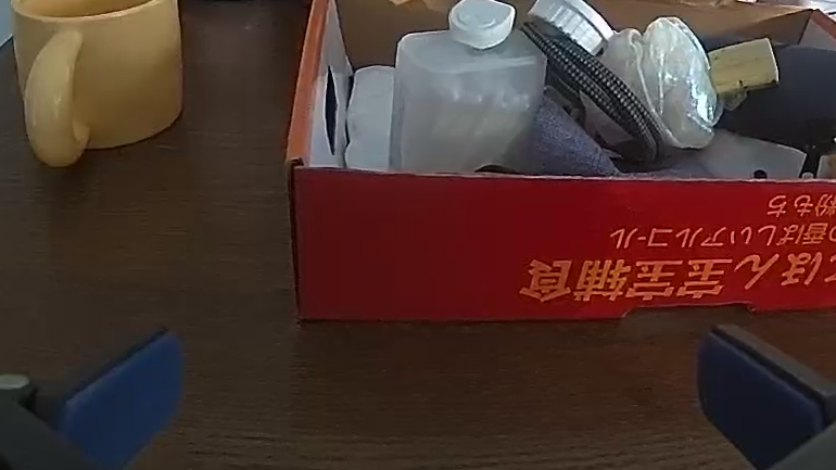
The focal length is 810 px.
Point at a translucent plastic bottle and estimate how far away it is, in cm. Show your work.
Location: (461, 104)
Edge pixels: (393, 82), (543, 89)
Apparent span = sqrt((543 - 393)^2 + (89 - 82)^2) = 150 px
Physical span: about 6.6 cm
Depth = focal length * physical span / apparent span = 810 * 6.6 / 150 = 35.6 cm
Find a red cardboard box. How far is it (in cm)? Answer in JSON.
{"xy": [646, 245], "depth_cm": 30.2}
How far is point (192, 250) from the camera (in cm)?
34.6
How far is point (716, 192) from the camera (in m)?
0.290
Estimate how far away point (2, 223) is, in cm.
34.8
